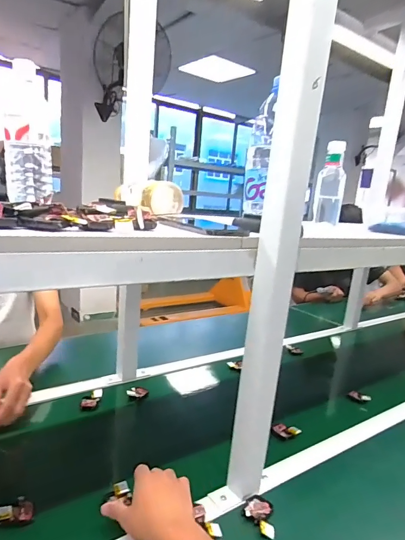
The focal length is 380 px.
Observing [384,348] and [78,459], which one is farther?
[384,348]

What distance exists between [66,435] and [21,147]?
3.206ft

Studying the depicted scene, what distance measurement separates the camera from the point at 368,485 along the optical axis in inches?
27.82

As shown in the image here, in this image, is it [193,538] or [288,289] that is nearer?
[193,538]

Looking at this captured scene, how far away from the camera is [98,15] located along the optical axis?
7.860 ft

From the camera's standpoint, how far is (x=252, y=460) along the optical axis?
57.9 centimetres

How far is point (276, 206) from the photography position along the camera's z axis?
0.509m

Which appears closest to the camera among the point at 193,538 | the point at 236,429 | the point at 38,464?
the point at 193,538

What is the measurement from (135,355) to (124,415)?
167mm

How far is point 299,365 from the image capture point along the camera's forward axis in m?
1.875

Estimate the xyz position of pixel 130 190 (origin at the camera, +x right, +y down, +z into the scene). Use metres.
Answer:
(-0.131, -0.144, 0.700)

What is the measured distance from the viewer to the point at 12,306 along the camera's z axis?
1.036 metres

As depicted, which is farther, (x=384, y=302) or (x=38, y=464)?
(x=384, y=302)

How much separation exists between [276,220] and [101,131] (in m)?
2.263

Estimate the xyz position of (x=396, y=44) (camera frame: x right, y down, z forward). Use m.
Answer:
(0.600, -0.696, 1.249)

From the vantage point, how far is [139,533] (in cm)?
44.5

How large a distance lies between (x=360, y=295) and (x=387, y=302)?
0.529 m

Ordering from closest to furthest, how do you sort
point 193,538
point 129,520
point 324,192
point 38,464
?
point 193,538 < point 129,520 < point 324,192 < point 38,464

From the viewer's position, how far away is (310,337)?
150.9cm

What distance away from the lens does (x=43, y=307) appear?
1005mm

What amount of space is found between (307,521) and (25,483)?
0.925m

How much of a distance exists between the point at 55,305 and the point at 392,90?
1.224 metres

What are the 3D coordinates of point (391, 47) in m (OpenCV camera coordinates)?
(0.591, -0.695, 1.262)
